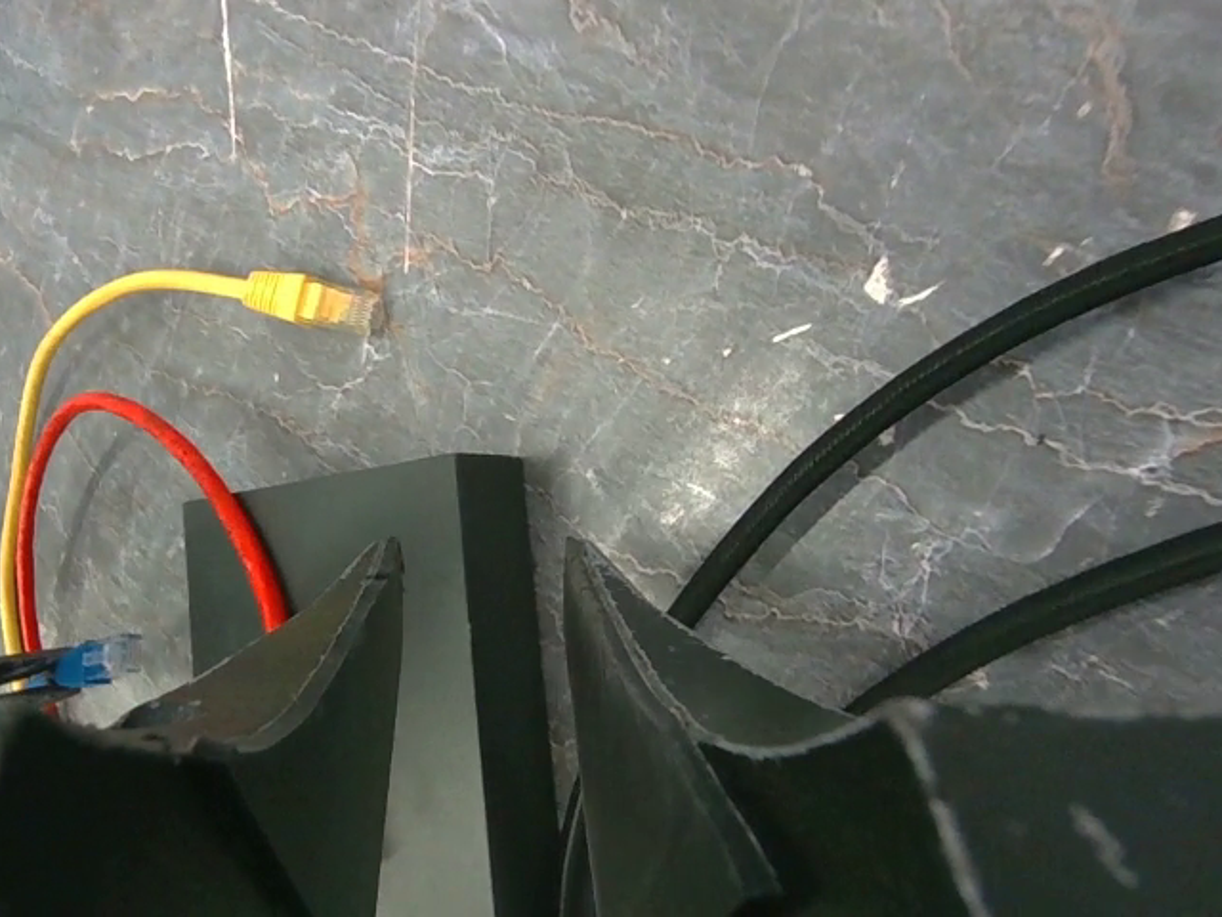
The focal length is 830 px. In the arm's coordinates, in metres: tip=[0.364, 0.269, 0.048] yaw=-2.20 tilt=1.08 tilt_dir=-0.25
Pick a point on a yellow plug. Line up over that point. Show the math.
Yellow plug: pixel (283, 295)
Going straight down, the gripper lands at: (589, 550)
Gap right in the picture ≈ -0.086 m
Gap up in the picture ≈ 0.069 m
Picture right, in the arm's axes = (cos(yaw), sin(yaw)) = (cos(-2.20), sin(-2.20)) = (-0.589, -0.808)
Picture up, in the arm's axes = (-sin(yaw), cos(yaw)) = (0.808, -0.589)
Move = gap right × picture right + gap up × picture up = -0.086 × (-0.589, -0.808) + 0.069 × (0.808, -0.589) = (0.106, 0.029) m
Goal = tip + move = (0.364, 0.269) + (0.106, 0.029) = (0.470, 0.298) m
Distance to move = √(0.106² + 0.029²) = 0.110 m
Lined up already (within 0.02 m)? 0.110 ≥ 0.02, so no
